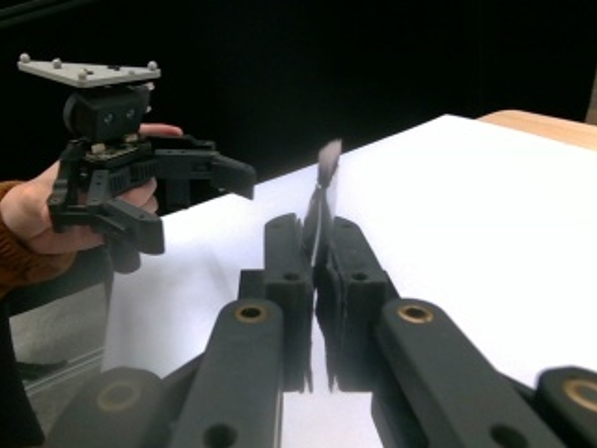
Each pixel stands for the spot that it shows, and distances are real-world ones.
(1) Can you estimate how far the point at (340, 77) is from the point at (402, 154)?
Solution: 66.2 centimeters.
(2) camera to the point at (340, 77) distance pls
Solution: 111.1 centimeters.
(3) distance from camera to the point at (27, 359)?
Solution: 117.8 centimeters.
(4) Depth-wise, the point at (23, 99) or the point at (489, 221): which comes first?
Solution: The point at (489, 221).
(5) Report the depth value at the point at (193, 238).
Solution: 46.8 centimeters.
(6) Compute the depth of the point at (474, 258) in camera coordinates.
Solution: 32.6 centimeters.
